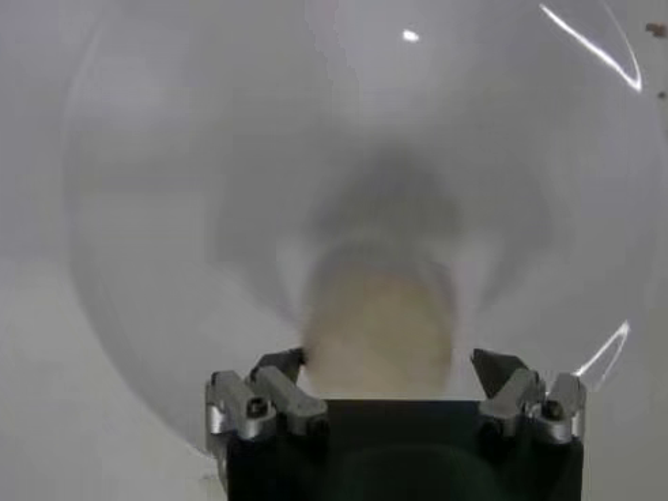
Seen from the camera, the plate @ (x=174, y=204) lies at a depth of 0.24 m.
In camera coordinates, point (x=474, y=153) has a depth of 0.25 m.
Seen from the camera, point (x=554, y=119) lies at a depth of 0.25 m.
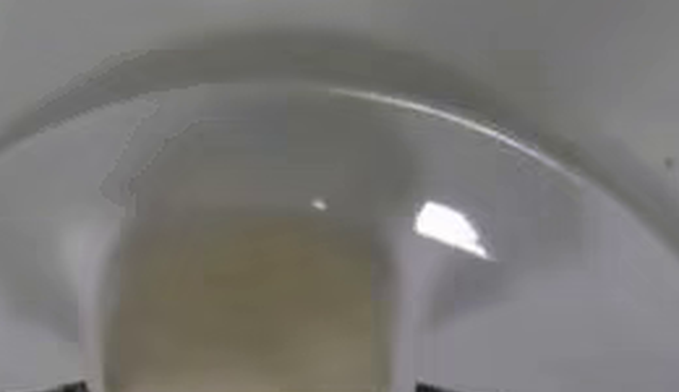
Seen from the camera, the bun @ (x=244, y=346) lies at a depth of 0.25 m.
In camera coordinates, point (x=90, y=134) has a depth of 0.23 m.
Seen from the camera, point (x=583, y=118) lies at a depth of 0.28 m.
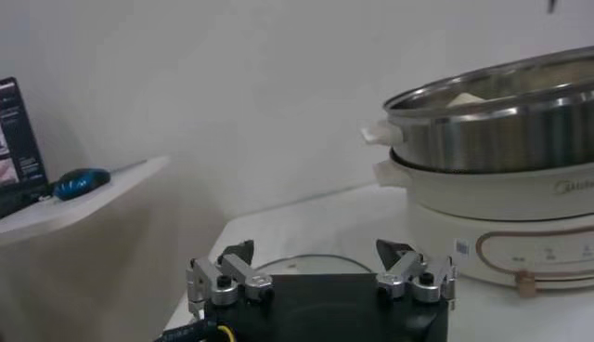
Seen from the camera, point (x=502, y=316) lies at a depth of 0.32 m.
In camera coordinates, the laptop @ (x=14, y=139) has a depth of 0.67 m.
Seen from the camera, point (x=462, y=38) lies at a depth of 0.66 m.
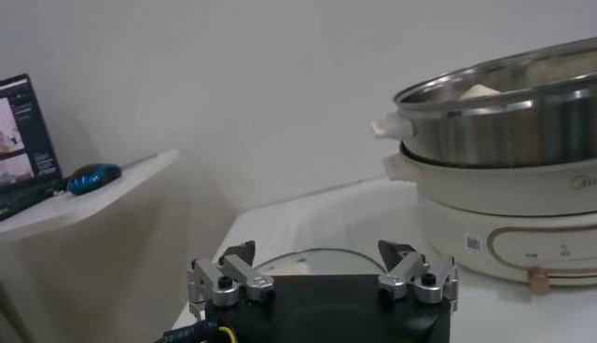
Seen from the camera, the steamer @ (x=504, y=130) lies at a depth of 0.29 m.
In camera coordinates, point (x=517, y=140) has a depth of 0.28 m.
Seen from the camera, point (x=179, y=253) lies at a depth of 0.87 m.
